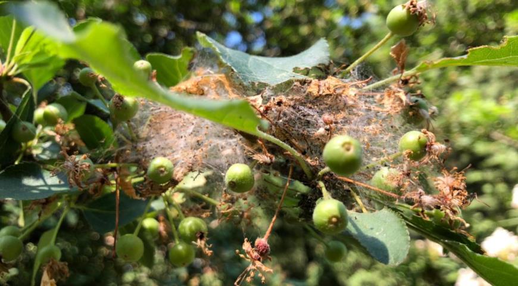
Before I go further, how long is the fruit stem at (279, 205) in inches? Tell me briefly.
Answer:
around 1 in
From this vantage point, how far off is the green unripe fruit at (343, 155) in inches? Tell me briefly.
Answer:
Estimated at 7 in.
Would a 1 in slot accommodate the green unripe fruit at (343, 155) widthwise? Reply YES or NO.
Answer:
YES
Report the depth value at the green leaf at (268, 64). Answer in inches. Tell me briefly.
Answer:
That's 9 in.
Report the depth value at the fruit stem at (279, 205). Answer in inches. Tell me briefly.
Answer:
The camera is 9 in from the fruit stem at (279, 205).
